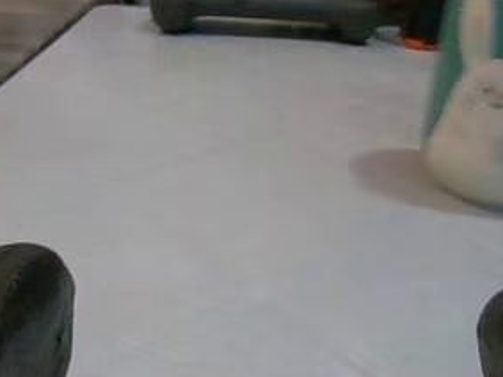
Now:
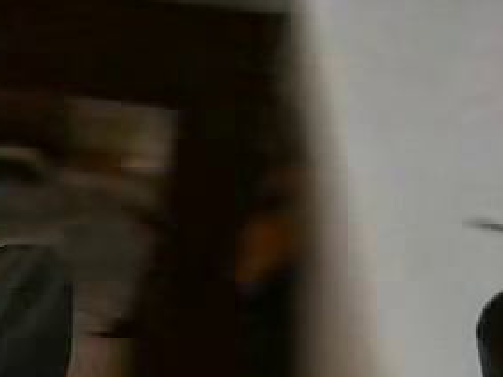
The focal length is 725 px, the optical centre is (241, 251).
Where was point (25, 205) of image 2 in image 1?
out of view
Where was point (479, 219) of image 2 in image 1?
out of view
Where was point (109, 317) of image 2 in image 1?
out of view
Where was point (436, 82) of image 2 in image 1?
out of view
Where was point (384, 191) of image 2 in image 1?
out of view
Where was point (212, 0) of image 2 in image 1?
out of view
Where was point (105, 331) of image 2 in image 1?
out of view
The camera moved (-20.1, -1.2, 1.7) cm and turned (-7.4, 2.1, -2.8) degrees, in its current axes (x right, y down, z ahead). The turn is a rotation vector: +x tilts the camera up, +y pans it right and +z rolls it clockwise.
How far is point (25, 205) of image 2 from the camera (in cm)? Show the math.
In image 1: out of view, so can't triangulate
Depth by eye ≈ 94.2 cm
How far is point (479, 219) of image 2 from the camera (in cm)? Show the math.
In image 1: out of view, so can't triangulate
Depth by eye ≈ 21.1 cm
